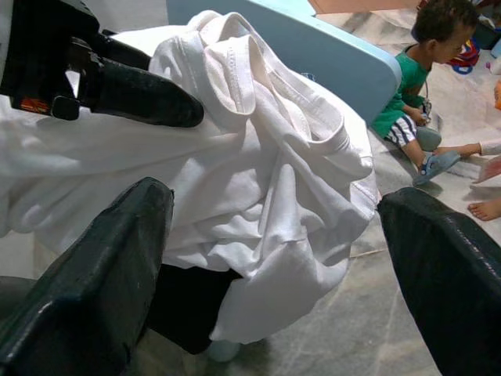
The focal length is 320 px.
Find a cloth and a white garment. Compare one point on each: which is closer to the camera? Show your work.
Cloth: at (402, 132), depth ≈ 105.6 cm
White garment: at (272, 180), depth ≈ 24.3 cm
Depths: 24.3 < 105.6
Answer: white garment
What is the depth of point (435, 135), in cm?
108.1
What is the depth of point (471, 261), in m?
0.062
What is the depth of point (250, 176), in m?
0.239
